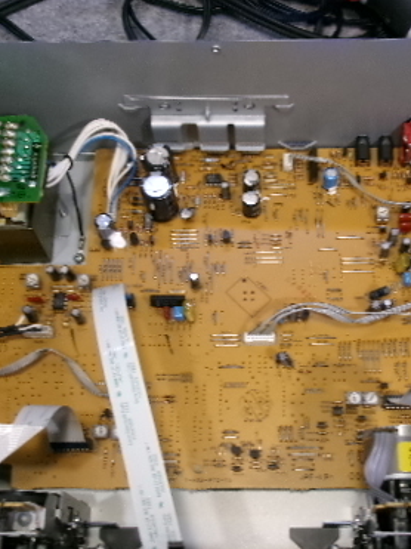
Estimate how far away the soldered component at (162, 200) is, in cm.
43.1
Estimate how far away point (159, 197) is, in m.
0.423
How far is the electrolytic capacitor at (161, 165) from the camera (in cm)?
43.8
